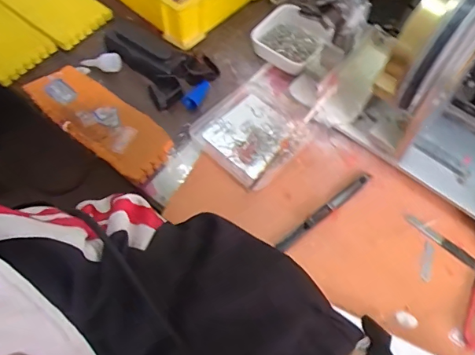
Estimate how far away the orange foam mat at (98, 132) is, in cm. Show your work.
Edges: (43, 76), (162, 165)
Physical size ≈ 17.0 cm
Size in pixels = √((162 − 43)² + (165 − 76)²) = 149 px
Focal length ≈ 470 px
Distance from the camera = focal length × physical size ÷ size in pixels = 470 × 17.0 ÷ 149 = 53.6 cm
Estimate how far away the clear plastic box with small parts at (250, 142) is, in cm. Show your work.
Edges: (216, 105), (285, 163)
Physical size ≈ 10.1 cm
Size in pixels = √((285 − 216)² + (163 − 105)²) = 90 px
Distance from the camera = focal length × physical size ÷ size in pixels = 470 × 10.1 ÷ 90 = 52.7 cm
